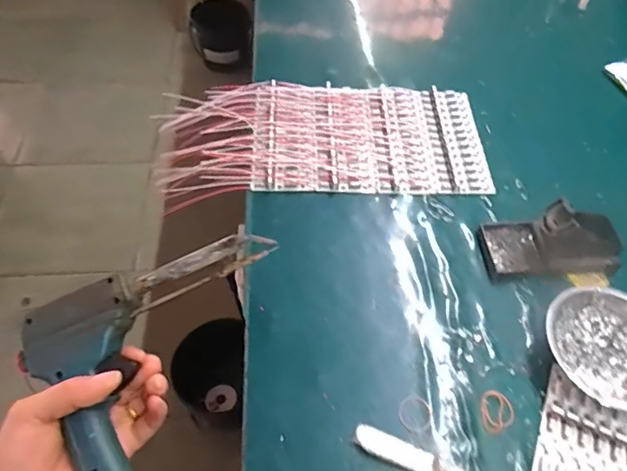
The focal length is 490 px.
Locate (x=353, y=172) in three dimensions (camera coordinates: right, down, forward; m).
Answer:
(0.051, -0.076, 0.607)

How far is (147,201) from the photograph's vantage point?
56.63 inches

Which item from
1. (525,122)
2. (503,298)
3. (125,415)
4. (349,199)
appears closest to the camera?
(125,415)

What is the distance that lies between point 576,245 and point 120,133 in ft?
5.16

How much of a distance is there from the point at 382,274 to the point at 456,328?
9.9cm

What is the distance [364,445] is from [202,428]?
2.209 feet

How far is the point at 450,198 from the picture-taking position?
0.60m

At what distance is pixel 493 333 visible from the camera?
490mm

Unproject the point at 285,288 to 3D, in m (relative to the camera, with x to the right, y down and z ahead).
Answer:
(-0.027, 0.056, 0.518)

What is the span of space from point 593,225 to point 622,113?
0.28 m

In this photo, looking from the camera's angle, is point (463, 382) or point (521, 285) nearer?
point (463, 382)

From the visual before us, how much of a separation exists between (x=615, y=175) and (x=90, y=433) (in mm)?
648

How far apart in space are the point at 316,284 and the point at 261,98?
0.950ft

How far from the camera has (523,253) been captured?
54.5 cm

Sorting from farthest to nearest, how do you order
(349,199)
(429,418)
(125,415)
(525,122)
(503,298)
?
1. (525,122)
2. (349,199)
3. (503,298)
4. (429,418)
5. (125,415)

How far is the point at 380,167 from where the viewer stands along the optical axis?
61.3cm

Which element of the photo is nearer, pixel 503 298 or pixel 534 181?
pixel 503 298

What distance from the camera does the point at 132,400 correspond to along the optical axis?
39.5 cm

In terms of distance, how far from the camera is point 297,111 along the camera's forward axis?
2.169ft

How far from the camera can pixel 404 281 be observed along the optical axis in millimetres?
528

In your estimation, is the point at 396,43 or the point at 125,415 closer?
the point at 125,415

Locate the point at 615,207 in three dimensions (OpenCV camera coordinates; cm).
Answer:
(38.1, -3.5, 58.9)

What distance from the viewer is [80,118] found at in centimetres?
177.1
